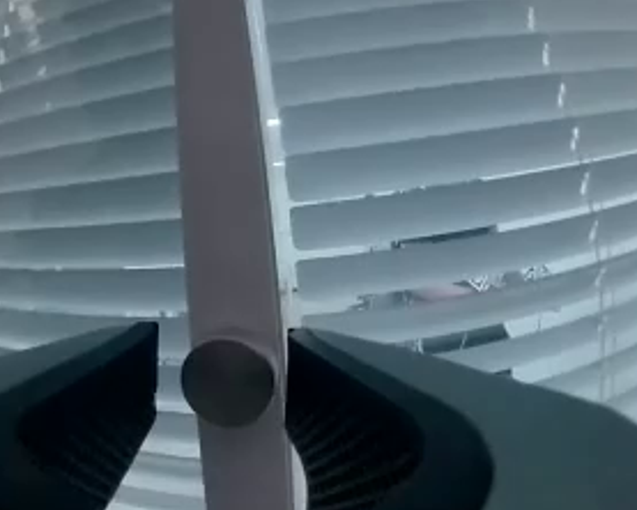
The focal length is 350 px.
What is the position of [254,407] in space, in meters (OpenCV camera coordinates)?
(-0.019, 0.050, 0.113)

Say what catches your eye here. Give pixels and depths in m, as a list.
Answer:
- tilt wand (226, 272): 0.116 m

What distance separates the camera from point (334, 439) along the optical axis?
0.303 feet

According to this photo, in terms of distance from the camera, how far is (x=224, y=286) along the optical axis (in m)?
0.116

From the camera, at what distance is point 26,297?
15.8 cm

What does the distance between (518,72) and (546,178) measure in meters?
0.051

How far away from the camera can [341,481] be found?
9.1 centimetres

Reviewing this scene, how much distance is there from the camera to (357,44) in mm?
140

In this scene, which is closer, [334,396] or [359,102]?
[334,396]

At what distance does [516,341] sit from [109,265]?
0.190 metres

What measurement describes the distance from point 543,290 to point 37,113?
28.1 cm

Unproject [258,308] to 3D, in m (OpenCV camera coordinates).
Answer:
(-0.020, 0.019, 0.119)

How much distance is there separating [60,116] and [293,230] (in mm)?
149

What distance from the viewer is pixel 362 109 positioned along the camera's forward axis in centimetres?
14.1

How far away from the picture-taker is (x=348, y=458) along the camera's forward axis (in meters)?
0.088

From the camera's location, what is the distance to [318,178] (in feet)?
0.462
